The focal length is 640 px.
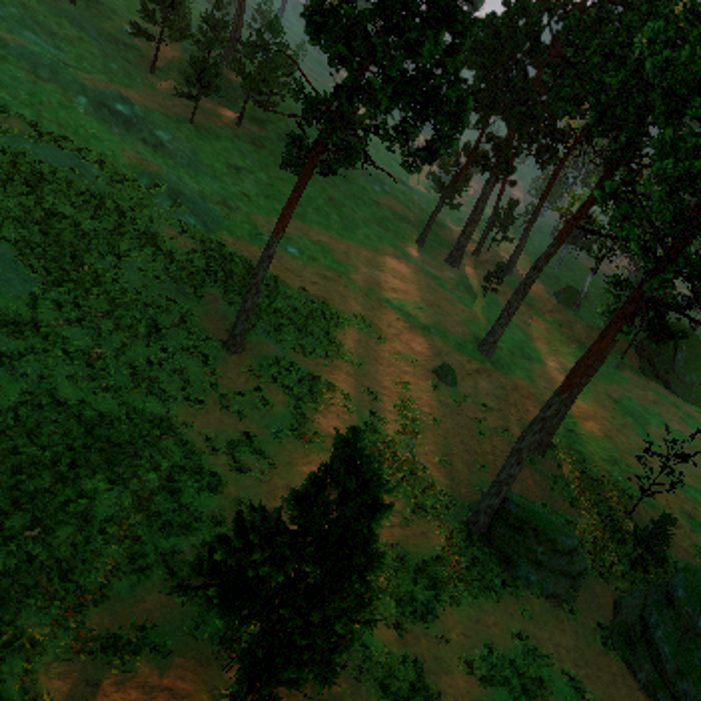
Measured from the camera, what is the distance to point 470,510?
29.8 meters

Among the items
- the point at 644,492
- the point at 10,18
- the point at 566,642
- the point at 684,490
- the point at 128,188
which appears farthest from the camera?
the point at 10,18

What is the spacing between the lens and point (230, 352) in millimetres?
30364

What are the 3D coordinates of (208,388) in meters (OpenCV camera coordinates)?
(-5.84, 1.52, 27.96)

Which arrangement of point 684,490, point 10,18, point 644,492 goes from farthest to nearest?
point 10,18 → point 684,490 → point 644,492

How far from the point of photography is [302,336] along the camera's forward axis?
34.7 m

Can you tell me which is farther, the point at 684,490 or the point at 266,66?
the point at 266,66

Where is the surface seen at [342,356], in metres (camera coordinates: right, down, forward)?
(-0.28, 0.24, 35.11)

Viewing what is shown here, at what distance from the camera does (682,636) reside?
81.9 feet

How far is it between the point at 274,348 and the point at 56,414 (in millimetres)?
11155

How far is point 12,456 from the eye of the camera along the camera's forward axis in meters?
20.4

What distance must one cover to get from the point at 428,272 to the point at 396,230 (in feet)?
23.5

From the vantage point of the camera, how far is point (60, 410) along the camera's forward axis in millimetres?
22866

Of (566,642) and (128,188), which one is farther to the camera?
(128,188)

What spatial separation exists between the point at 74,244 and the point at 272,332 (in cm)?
985

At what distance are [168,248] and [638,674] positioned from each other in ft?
94.4

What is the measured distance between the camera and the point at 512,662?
23.0 metres

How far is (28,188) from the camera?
98.5ft

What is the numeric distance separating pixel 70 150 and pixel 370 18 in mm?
18952

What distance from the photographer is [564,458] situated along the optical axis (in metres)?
37.1

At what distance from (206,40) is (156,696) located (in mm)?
40625

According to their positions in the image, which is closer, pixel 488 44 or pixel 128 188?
pixel 128 188

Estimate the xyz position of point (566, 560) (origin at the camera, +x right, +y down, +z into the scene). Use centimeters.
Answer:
(932, 892, 2698)
